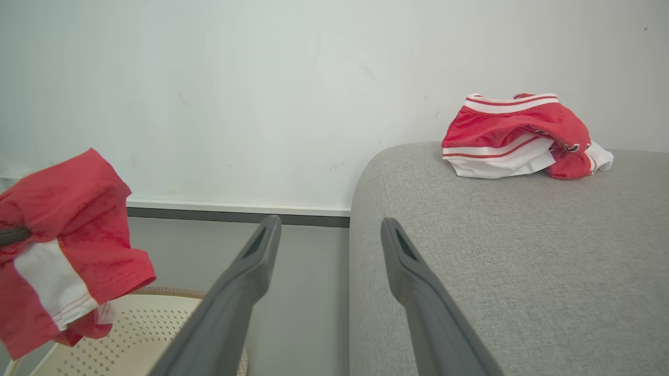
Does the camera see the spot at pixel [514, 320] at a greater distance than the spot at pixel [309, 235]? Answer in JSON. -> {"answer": false}
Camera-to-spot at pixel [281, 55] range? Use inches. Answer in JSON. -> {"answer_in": 20.5}
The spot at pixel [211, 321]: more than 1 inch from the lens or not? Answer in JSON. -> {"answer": true}
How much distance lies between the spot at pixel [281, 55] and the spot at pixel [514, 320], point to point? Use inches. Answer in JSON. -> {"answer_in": 22.8}
